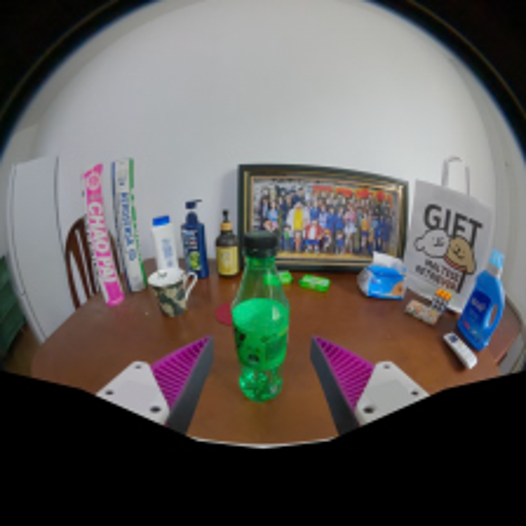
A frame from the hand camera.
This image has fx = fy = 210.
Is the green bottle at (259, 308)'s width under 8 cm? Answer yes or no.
Yes
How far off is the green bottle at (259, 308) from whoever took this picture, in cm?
19
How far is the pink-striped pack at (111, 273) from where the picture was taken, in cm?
44
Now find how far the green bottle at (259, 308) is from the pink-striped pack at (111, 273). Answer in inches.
19
